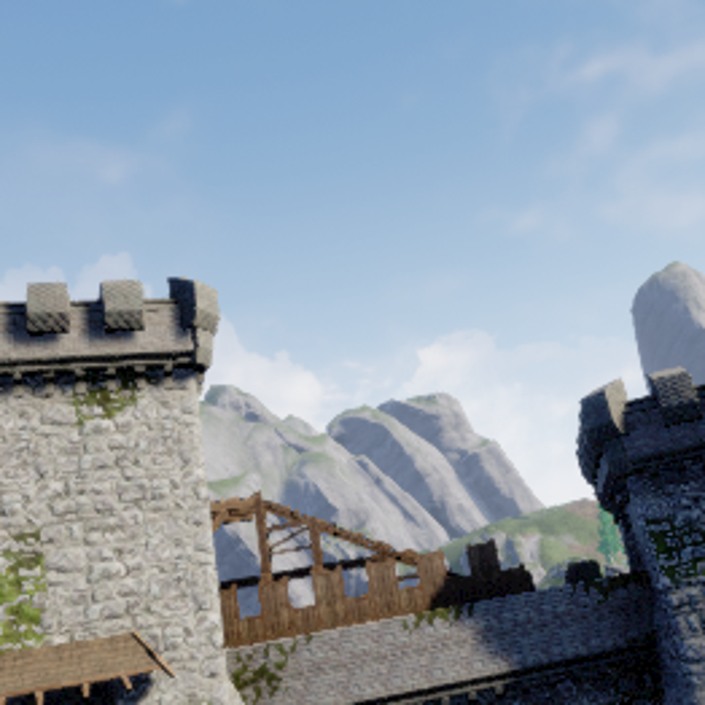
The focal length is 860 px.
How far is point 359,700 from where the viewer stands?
100ft

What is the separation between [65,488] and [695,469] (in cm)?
2235

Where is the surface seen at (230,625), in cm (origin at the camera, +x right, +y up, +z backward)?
(-438, -1000, -3206)

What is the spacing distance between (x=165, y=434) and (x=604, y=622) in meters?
17.5

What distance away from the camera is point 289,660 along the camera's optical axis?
31.1 meters

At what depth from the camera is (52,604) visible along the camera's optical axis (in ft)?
92.3

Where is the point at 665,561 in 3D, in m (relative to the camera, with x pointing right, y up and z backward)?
(11.41, -7.55, -30.62)

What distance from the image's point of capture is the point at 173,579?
2939 centimetres

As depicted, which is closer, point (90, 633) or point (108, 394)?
point (90, 633)

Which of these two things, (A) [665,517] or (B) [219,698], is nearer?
(B) [219,698]

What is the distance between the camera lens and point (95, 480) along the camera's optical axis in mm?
29898

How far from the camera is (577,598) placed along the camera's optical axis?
32.0m

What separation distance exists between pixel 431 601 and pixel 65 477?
13.9m

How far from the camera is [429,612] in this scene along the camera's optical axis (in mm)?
31733

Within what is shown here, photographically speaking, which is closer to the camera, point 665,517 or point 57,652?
point 57,652

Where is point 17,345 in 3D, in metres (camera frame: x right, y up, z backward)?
(-11.40, 0.24, -30.39)

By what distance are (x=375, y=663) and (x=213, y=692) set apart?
594 centimetres

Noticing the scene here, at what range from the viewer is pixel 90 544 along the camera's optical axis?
2908 centimetres

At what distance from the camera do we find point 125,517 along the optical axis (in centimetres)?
2971

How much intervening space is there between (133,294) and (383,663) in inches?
632

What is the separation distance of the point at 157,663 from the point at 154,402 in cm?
889
